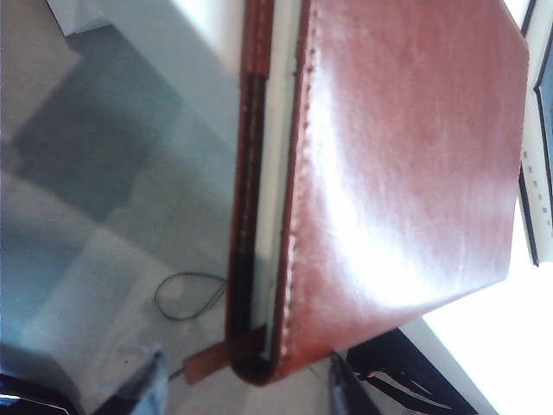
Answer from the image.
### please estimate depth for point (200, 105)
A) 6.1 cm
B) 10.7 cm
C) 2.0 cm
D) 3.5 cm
B

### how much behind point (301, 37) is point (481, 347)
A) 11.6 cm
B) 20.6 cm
B

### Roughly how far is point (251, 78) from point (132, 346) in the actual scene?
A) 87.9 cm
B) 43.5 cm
A

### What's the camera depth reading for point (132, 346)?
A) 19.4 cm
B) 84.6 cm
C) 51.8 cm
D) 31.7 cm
B

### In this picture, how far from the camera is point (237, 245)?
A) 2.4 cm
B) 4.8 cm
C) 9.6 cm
C

